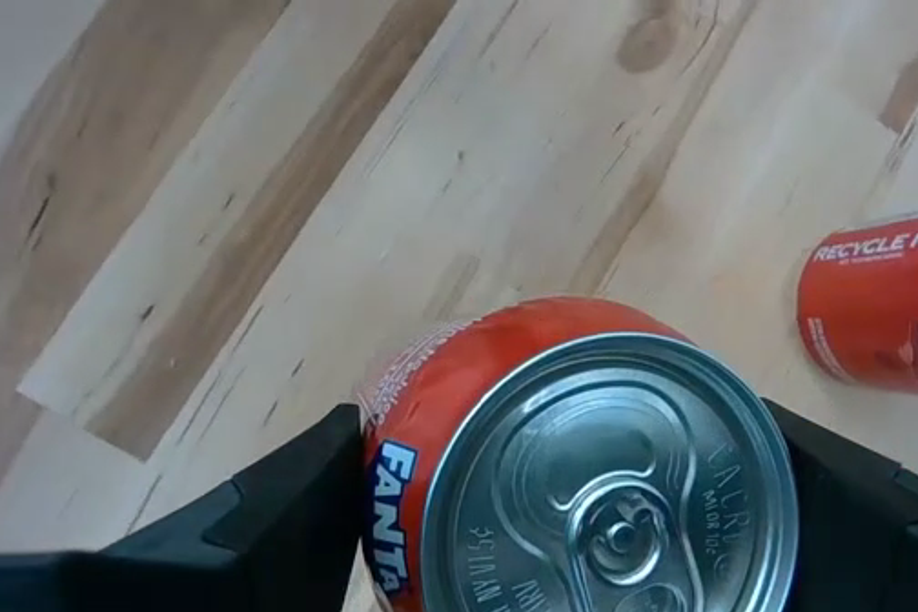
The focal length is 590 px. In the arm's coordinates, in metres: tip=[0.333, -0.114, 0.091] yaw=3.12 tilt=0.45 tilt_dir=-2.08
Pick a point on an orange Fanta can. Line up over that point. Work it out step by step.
Orange Fanta can: at (581, 483)
Going straight down, the gripper lands at: (539, 435)
Gap right in the image ≈ -0.003 m
Gap up in the image ≈ -0.003 m
Image right, in the arm's axes = (cos(yaw), sin(yaw)) = (cos(3.12), sin(3.12)) = (-1.000, 0.022)
Image up, in the arm's axes = (-sin(yaw), cos(yaw)) = (-0.022, -1.000)
Move = gap right * image right + gap up * image up = -0.003 * (-1.000, 0.022) + (-0.003) * (-0.022, -1.000) = (0.003, 0.003) m
Target = tip + move = (0.333, -0.114) + (0.003, 0.003) = (0.336, -0.111) m
Distance to move = sqrt(0.003^2 + 0.003^2) = 0.004 m
Lined up to begin with (within 0.02 m)? 0.004 < 0.02, so yes
